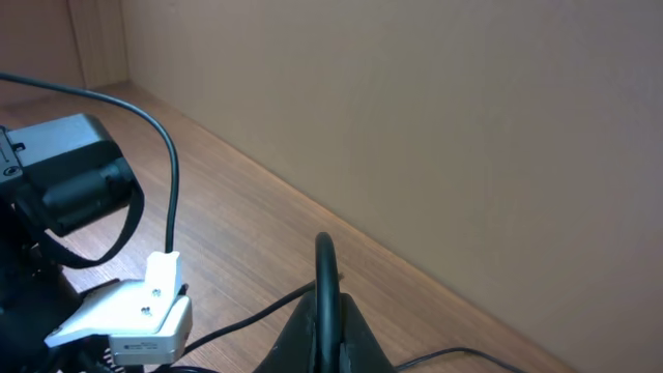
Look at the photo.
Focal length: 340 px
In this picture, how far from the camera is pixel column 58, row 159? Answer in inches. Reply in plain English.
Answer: Looking through the camera, pixel column 58, row 159 is about 7.7 inches away.
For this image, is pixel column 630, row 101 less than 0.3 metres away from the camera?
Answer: Nope.
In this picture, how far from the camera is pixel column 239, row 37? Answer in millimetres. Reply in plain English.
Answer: From the lens, pixel column 239, row 37 is about 640 millimetres away.
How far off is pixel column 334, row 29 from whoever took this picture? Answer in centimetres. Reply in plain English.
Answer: The distance from the camera to pixel column 334, row 29 is 53.3 centimetres.
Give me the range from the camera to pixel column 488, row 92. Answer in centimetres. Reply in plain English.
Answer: The distance from the camera to pixel column 488, row 92 is 45.6 centimetres.
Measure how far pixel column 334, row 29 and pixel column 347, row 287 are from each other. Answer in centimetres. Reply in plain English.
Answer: The segment joining pixel column 334, row 29 and pixel column 347, row 287 has a length of 42.9 centimetres.
